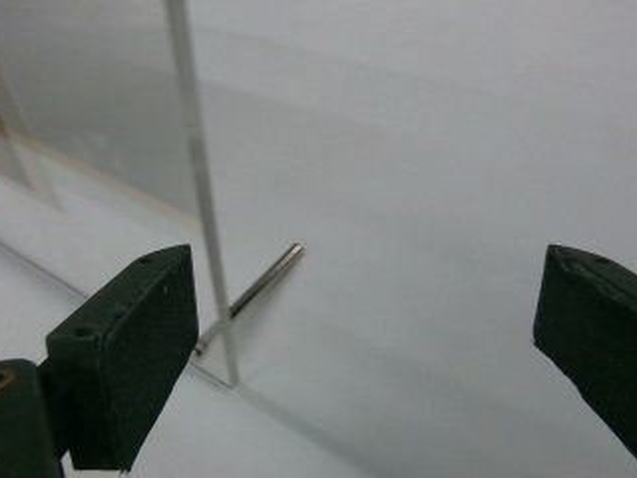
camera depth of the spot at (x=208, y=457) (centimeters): 15.0
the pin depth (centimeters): 19.2
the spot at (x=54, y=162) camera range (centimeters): 25.6
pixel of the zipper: Not in this picture.
